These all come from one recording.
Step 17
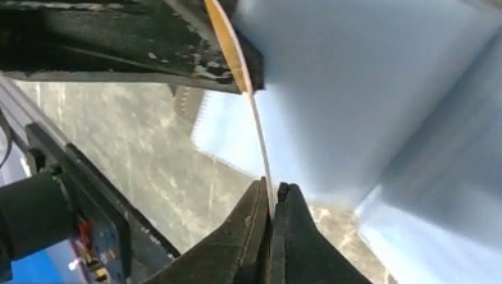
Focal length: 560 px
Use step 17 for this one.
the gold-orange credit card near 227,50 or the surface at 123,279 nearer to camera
gold-orange credit card near 227,50
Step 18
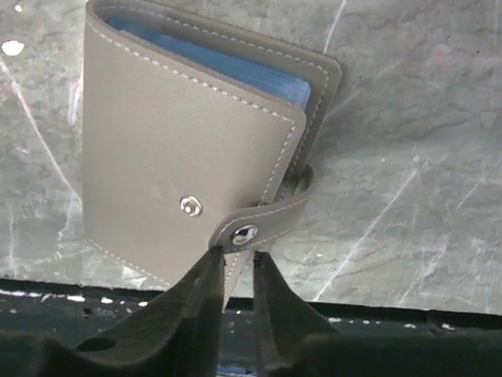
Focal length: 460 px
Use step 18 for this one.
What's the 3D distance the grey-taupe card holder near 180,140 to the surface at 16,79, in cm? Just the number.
7.6
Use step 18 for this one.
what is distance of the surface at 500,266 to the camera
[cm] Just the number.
19.7
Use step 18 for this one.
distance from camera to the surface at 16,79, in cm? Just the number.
16.9
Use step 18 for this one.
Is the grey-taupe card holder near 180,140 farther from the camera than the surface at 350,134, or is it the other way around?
surface at 350,134
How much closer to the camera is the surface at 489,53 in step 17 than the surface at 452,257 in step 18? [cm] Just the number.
6.8
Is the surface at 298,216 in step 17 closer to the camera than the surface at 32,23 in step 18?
yes
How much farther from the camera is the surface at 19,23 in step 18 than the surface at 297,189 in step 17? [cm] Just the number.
2.1
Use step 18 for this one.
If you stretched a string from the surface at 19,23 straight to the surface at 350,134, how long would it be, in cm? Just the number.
12.0
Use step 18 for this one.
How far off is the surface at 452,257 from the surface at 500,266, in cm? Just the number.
2.1
